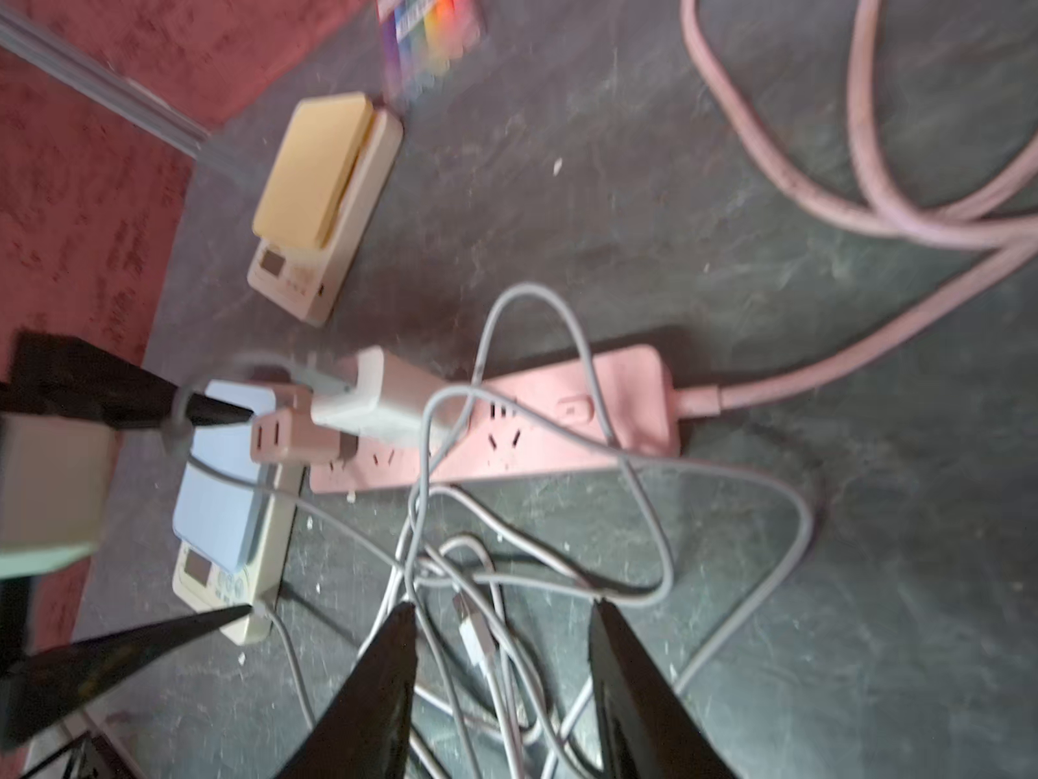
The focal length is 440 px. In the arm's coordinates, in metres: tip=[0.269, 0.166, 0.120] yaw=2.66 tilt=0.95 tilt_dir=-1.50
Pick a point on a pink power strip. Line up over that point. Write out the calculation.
Pink power strip: pixel (505, 447)
Going straight down, the gripper lands at: (656, 583)
Error right in the image ~ -0.056 m
Error up in the image ~ 0.054 m
Image right, in the arm's axes = (cos(yaw), sin(yaw)) = (cos(2.66), sin(2.66)) = (-0.886, 0.463)
Image up, in the arm's axes = (-sin(yaw), cos(yaw)) = (-0.463, -0.886)
Move = error right * image right + error up * image up = -0.056 * (-0.886, 0.463) + 0.054 * (-0.463, -0.886) = (0.025, -0.074) m
Goal = tip + move = (0.269, 0.166) + (0.025, -0.074) = (0.294, 0.092) m
Distance to move = sqrt(0.025**2 + (-0.074)**2) = 0.078 m
Lined up to begin with (within 0.02 m)? 0.078 >= 0.02, so no
